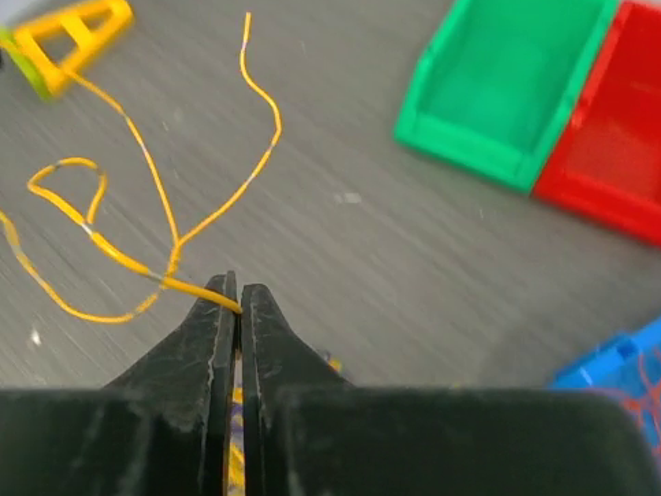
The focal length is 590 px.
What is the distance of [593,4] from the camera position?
527 mm

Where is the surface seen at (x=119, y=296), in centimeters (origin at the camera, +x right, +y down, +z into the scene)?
(-18.0, 4.2, 48.7)

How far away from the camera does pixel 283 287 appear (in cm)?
49.4

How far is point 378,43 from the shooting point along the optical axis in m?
0.60

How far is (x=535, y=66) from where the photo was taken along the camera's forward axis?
58.5 cm

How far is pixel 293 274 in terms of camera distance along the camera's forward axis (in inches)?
19.62

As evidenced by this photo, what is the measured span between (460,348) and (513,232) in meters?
0.11

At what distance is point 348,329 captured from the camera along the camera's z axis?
0.48 m

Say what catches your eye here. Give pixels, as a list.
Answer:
- yellow cable [119, 256]

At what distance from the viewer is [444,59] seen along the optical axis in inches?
20.75

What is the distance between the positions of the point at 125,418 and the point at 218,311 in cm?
8.1

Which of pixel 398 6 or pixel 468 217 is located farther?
pixel 398 6

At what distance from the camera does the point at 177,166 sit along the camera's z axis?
53.8 centimetres

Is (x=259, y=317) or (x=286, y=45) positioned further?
(x=286, y=45)

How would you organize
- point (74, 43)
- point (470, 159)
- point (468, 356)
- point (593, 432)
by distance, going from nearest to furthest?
point (593, 432)
point (468, 356)
point (470, 159)
point (74, 43)

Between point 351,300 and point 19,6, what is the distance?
1.848 feet

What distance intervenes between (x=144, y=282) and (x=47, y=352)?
0.10 metres

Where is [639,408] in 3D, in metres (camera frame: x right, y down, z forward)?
(0.217, 0.114, 0.457)
